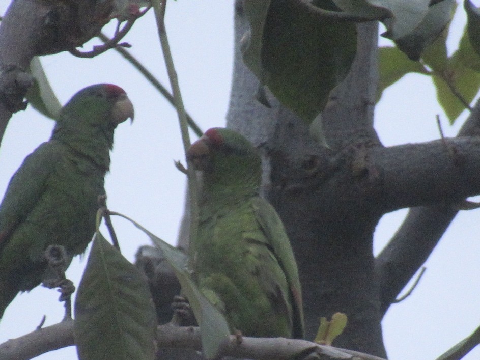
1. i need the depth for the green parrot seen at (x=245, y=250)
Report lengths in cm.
100.2 centimetres
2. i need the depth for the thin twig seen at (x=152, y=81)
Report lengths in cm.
106.0 centimetres
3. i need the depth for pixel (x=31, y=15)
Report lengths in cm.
76.3 centimetres
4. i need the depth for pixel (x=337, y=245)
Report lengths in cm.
98.6 centimetres
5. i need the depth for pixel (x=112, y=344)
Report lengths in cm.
65.9 centimetres
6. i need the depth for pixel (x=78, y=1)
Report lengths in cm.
75.0 centimetres
